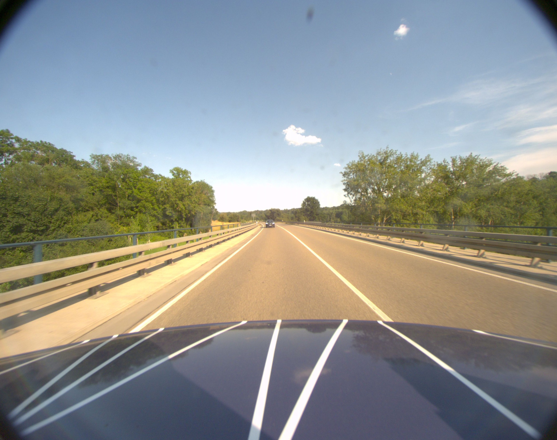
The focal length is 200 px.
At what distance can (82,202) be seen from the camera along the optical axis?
43576mm

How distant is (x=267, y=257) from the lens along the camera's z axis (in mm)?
8740

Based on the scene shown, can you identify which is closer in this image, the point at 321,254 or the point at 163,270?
the point at 163,270

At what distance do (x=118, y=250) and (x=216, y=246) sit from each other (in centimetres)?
1726

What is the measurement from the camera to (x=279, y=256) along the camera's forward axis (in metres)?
8.91

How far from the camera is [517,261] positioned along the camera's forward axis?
6251 mm

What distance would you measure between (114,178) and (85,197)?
1235cm

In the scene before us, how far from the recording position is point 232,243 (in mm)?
13154

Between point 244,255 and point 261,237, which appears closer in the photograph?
point 244,255

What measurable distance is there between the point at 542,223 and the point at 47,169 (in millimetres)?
119660

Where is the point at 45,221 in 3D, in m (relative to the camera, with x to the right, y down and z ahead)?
(-22.36, -0.08, 18.69)

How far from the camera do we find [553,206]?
5698 centimetres

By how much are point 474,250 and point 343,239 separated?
849cm

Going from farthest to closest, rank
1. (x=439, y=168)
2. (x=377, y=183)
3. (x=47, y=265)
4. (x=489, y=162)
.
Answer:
(x=489, y=162) > (x=439, y=168) > (x=377, y=183) > (x=47, y=265)

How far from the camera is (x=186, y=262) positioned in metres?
7.40

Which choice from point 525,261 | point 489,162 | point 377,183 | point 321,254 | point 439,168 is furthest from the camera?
point 489,162

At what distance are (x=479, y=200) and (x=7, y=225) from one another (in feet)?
294

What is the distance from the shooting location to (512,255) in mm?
5346

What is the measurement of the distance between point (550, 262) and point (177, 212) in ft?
212

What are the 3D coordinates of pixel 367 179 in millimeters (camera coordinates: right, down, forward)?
(18710, -8989, 41711)

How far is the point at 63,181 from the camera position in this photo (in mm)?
36635

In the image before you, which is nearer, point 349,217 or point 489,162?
point 349,217

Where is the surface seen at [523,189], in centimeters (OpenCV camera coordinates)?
(6497, -863, 5215)
